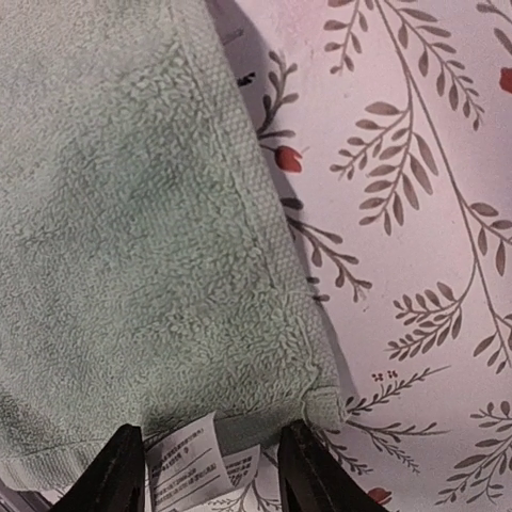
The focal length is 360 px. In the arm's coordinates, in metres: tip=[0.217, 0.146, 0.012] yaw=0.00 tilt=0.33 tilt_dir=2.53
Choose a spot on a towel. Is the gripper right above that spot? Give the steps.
Towel: pixel (101, 267)
Going straight down, the gripper lands at: (211, 439)
Gap right in the image ≈ -0.031 m
Gap up in the image ≈ 0.047 m
Image right, in the arm's axes = (cos(yaw), sin(yaw)) = (cos(0.00), sin(0.00)) = (1.000, 0.000)
Image up, in the arm's axes = (-sin(yaw), cos(yaw)) = (0.000, 1.000)
Move = gap right × image right + gap up × image up = -0.031 × (1.000, 0.000) + 0.047 × (0.000, 1.000) = (-0.031, 0.047) m
Target = tip + move = (0.217, 0.146) + (-0.031, 0.047) = (0.186, 0.193) m
Distance to move = √((-0.031)² + 0.047²) = 0.056 m
Lined up (within 0.02 m)? 0.056 ≥ 0.02, so no
